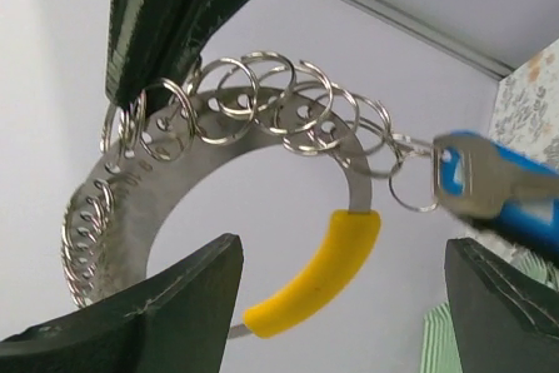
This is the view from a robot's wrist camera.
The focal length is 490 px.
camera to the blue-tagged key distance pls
12.9 cm

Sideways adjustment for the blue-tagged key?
Right: 4.5 cm

